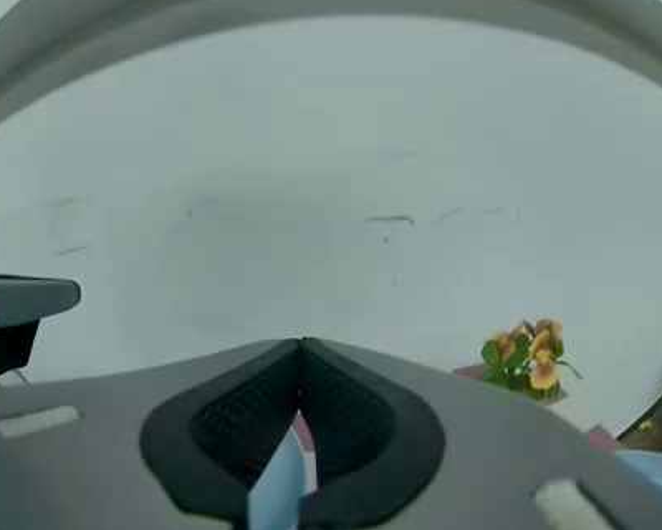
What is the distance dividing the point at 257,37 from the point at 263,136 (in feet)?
0.585

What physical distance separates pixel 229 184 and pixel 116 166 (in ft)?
0.758

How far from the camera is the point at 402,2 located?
0.915ft

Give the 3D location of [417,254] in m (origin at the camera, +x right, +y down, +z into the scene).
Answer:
(0.134, -0.014, 0.381)

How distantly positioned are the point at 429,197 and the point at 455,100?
0.169 metres

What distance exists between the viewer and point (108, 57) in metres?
0.264

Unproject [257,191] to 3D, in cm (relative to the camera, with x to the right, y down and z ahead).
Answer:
(-11.0, -10.9, 34.9)

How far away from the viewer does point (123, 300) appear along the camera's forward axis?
15.02 inches

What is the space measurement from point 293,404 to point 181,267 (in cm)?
35.1

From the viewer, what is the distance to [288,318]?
394 mm

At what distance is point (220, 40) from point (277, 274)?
1.326 ft

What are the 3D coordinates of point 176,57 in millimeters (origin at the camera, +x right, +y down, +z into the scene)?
(-263, -348, 282)

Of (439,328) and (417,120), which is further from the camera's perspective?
(439,328)

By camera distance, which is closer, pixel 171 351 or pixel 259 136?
pixel 259 136

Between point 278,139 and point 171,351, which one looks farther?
point 171,351

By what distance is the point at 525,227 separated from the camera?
14.99 inches

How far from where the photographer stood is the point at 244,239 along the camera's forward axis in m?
0.365

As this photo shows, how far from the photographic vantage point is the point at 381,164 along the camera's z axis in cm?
34.8

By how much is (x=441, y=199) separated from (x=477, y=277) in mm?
144

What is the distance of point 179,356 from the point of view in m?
0.405

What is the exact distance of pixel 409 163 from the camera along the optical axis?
1.147 feet
